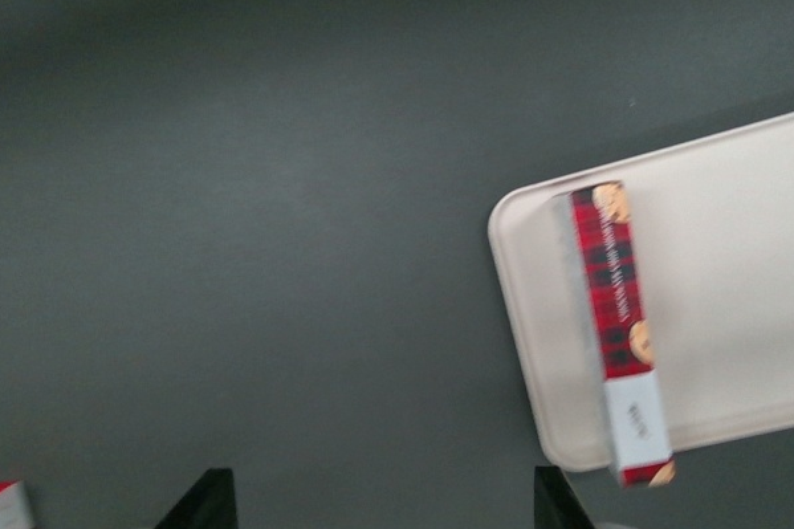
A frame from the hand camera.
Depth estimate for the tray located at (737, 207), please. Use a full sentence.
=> The distance between the lens and the tray is 43.2 cm.
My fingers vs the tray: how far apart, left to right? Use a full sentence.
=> The lateral offset of the tray from the gripper fingertips is 28.3 cm to the right.
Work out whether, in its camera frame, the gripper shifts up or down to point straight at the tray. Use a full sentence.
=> In the camera picture, the jaws need to travel toward the tray by going up.
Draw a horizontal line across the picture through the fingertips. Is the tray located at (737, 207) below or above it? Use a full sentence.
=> In the picture, the tray located at (737, 207) is above the fingertips.
